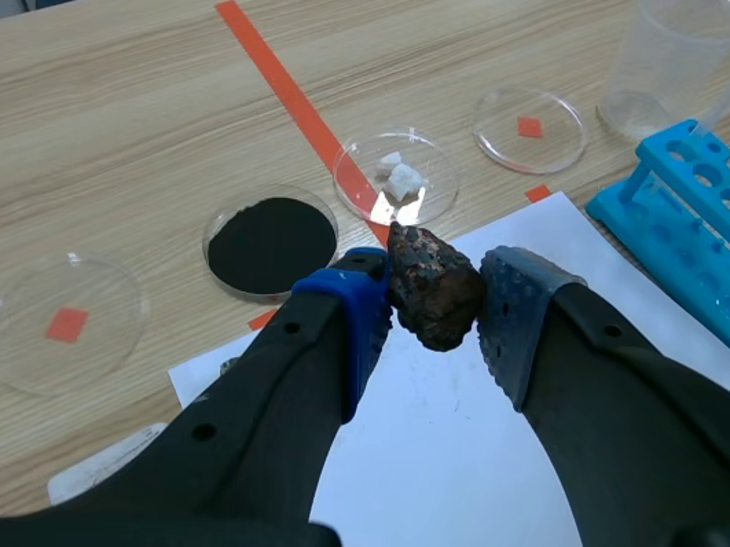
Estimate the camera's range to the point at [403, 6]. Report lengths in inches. Close to 20.1 inches.
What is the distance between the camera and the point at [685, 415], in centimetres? Around 7.7 centimetres.
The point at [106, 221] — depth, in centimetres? About 37.0 centimetres from the camera.
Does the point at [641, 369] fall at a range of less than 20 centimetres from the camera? yes
